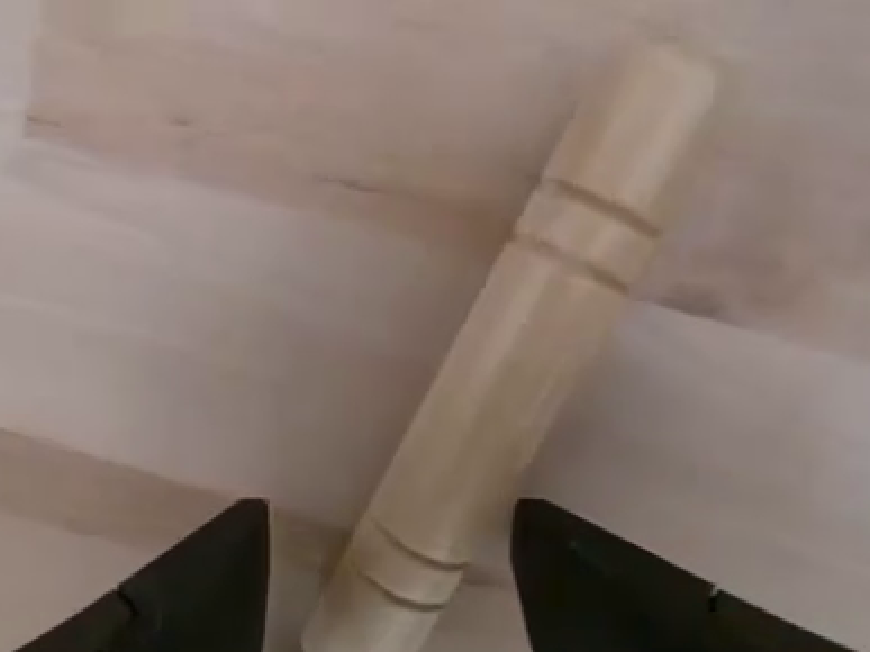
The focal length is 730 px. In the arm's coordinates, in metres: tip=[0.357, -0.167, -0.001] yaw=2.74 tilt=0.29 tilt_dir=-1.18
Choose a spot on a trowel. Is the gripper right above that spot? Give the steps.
Trowel: at (504, 392)
Spot straight below the gripper: (397, 538)
Offset right in the picture: about 0.015 m
Offset up in the picture: about 0.024 m
Picture right, in the arm's axes = (cos(yaw), sin(yaw)) = (cos(2.74), sin(2.74)) = (-0.920, 0.391)
Picture up, in the arm's axes = (-sin(yaw), cos(yaw)) = (-0.391, -0.920)
Move = offset right * picture right + offset up * picture up = 0.015 * (-0.920, 0.391) + 0.024 * (-0.391, -0.920) = (-0.023, -0.016) m
Target = tip + move = (0.357, -0.167) + (-0.023, -0.016) = (0.334, -0.183) m
Length of the move = sqrt((-0.023)^2 + (-0.016)^2) = 0.028 m
Lined up (within 0.02 m)? 0.028 >= 0.02, so no
